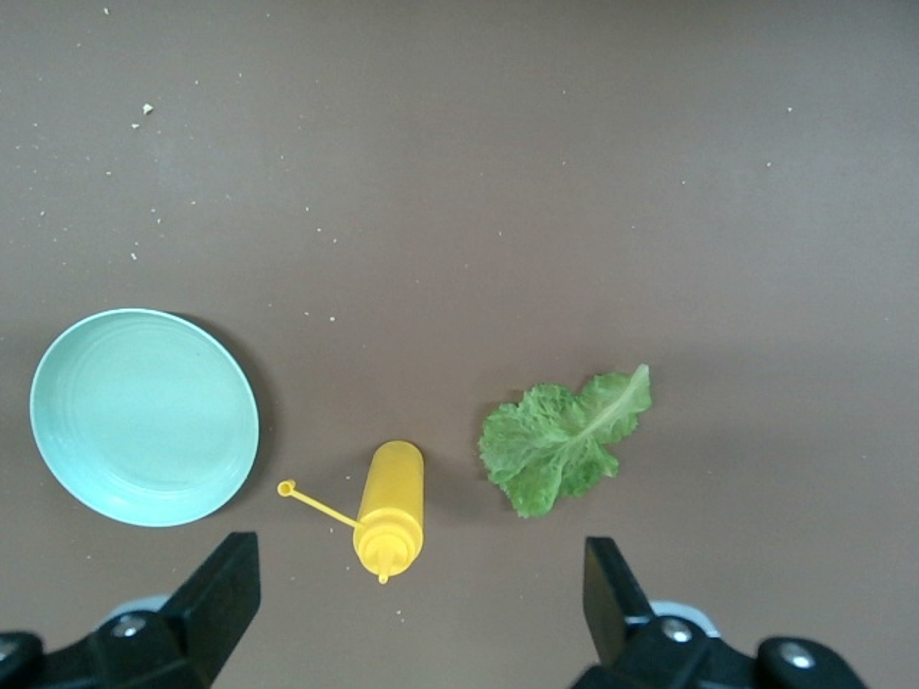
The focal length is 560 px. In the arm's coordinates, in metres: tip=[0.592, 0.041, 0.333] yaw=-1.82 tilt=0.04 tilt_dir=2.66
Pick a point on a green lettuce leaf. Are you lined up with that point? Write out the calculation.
Green lettuce leaf: at (543, 444)
Spot straight below the gripper: (450, 356)
Offset right in the image ≈ 0.082 m
Offset up in the image ≈ -0.077 m
Image right, in the arm's axes = (cos(yaw), sin(yaw)) = (cos(-1.82), sin(-1.82)) = (-0.247, -0.969)
Image up, in the arm's axes = (-sin(yaw), cos(yaw)) = (0.969, -0.247)
Move = offset right × image right + offset up × image up = 0.082 × (-0.247, -0.969) + (-0.077) × (0.969, -0.247) = (-0.095, -0.060) m
Target = tip + move = (0.592, 0.041) + (-0.095, -0.060) = (0.497, -0.019) m
Length of the move = √((-0.095)² + (-0.060)²) = 0.112 m
Lined up (within 0.02 m)? 0.112 ≥ 0.02, so no
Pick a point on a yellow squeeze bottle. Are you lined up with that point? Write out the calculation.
Yellow squeeze bottle: at (391, 517)
Spot straight below the gripper: (450, 356)
Offset right in the image ≈ -0.039 m
Offset up in the image ≈ -0.086 m
Image right, in the arm's axes = (cos(yaw), sin(yaw)) = (cos(-1.82), sin(-1.82)) = (-0.247, -0.969)
Image up, in the arm's axes = (-sin(yaw), cos(yaw)) = (0.969, -0.247)
Move = offset right × image right + offset up × image up = -0.039 × (-0.247, -0.969) + (-0.086) × (0.969, -0.247) = (-0.074, 0.059) m
Target = tip + move = (0.592, 0.041) + (-0.074, 0.059) = (0.518, 0.100) m
Length of the move = √((-0.074)² + 0.059²) = 0.095 m
Lined up (within 0.02 m)? 0.095 ≥ 0.02, so no
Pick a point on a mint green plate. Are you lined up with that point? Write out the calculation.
Mint green plate: at (145, 415)
Spot straight below the gripper: (450, 356)
Offset right in the image ≈ -0.278 m
Offset up in the image ≈ -0.050 m
Image right, in the arm's axes = (cos(yaw), sin(yaw)) = (cos(-1.82), sin(-1.82)) = (-0.247, -0.969)
Image up, in the arm's axes = (-sin(yaw), cos(yaw)) = (0.969, -0.247)
Move = offset right × image right + offset up × image up = -0.278 × (-0.247, -0.969) + (-0.050) × (0.969, -0.247) = (0.020, 0.282) m
Target = tip + move = (0.592, 0.041) + (0.020, 0.282) = (0.612, 0.323) m
Length of the move = √(0.020² + 0.282²) = 0.283 m
Lined up (within 0.02 m)? 0.283 ≥ 0.02, so no
